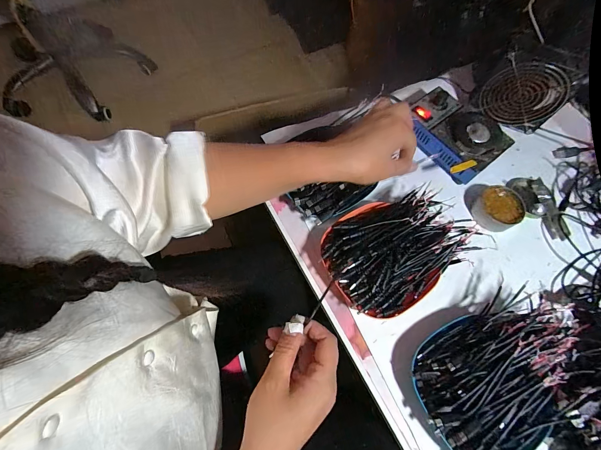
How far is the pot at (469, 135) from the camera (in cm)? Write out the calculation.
Opposite edges: (419, 97), (488, 165)
Physical size ≈ 15.0 cm
Size in the image = sqrt((488 - 419)^2 + (165 - 97)^2) = 97 px
Focal length ≈ 300 px
Depth = focal length * physical size / size in the image = 300 * 15.0 / 97 = 46.4 cm
